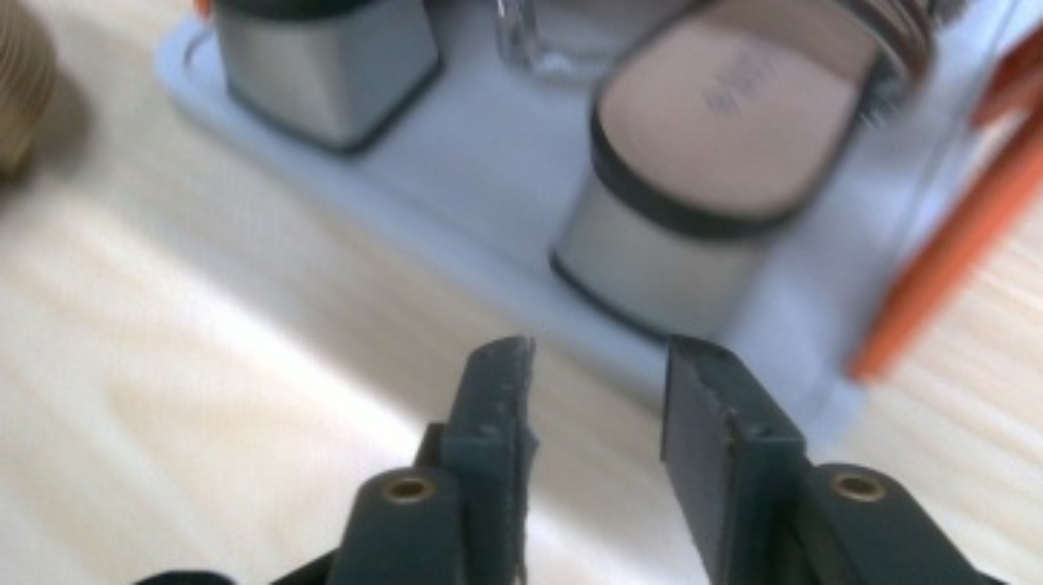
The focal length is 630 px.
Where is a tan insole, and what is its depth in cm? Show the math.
Position in the image: (727, 108)
Endpoints: (652, 40), (833, 153)
Apparent size = √((833 − 652)² + (153 − 40)²) = 213 px
Actual size ≈ 4.7 cm
Depth = focal length × actual size / apparent size = 630 × 4.7 / 213 = 13.9 cm
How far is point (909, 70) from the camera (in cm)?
16.3
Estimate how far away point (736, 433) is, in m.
0.074
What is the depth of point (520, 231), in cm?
17.9
